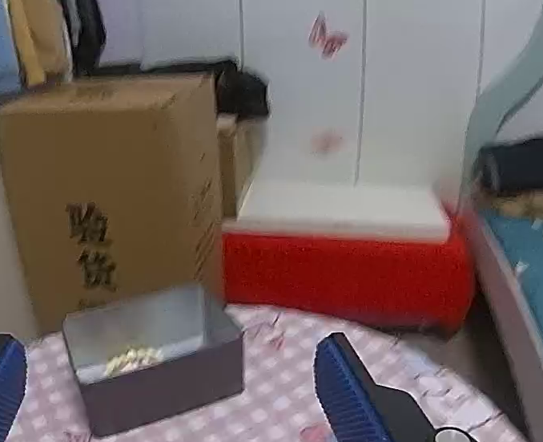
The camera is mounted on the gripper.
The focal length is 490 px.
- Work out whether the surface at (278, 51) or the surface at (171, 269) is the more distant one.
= surface at (278, 51)
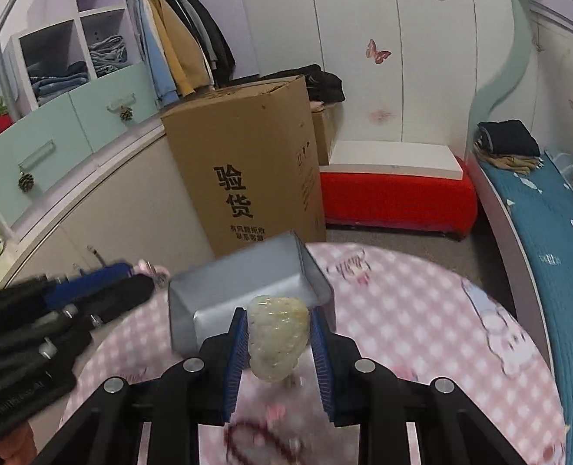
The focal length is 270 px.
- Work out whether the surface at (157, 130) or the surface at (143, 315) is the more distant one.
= surface at (157, 130)
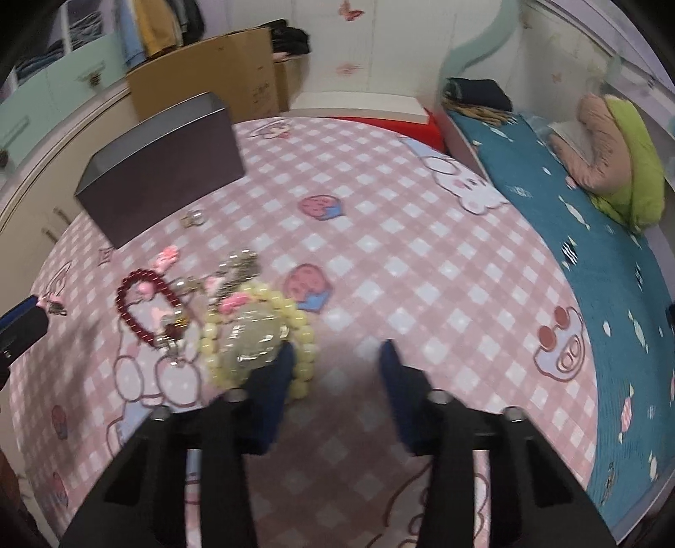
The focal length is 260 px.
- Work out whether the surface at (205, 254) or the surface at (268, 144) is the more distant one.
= surface at (268, 144)
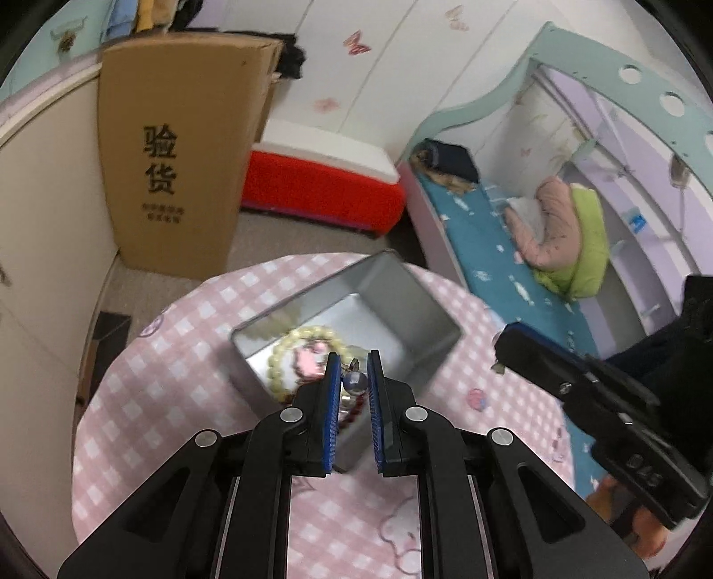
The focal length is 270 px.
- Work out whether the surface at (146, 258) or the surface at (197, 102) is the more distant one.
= surface at (146, 258)
